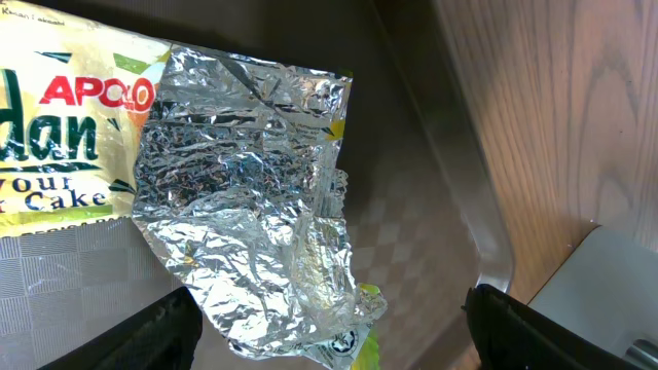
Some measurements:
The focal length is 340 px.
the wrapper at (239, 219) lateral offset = 0.025 m to the left
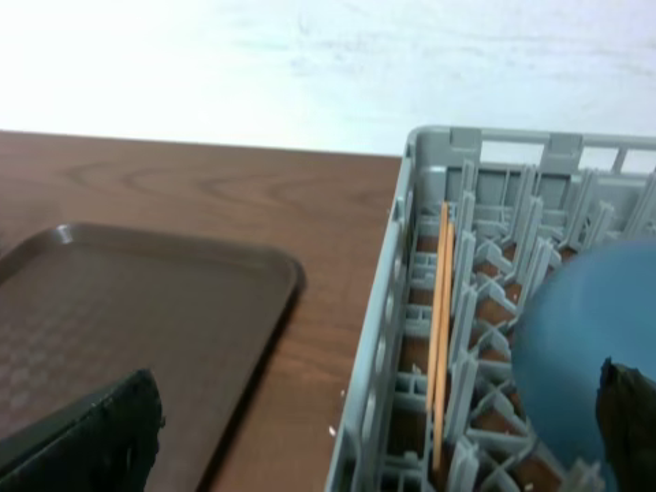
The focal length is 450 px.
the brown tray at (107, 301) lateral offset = 0.239 m to the left
